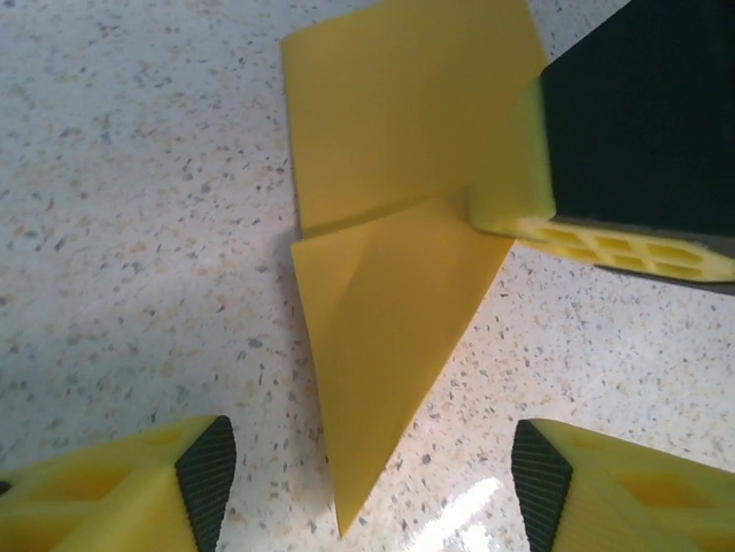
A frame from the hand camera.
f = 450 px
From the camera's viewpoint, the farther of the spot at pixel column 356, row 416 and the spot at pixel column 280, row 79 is the spot at pixel column 280, row 79.
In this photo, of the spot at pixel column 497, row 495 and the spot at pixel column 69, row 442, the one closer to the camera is the spot at pixel column 69, row 442.
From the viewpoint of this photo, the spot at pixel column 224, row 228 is 158 millimeters away.
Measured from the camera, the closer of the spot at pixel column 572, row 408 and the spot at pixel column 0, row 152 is the spot at pixel column 0, row 152.
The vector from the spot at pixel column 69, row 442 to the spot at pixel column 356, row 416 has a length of 82 millimeters.
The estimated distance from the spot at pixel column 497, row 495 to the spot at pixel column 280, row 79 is 186 millimeters.
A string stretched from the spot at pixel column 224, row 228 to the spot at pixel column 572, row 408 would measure 162 millimeters.
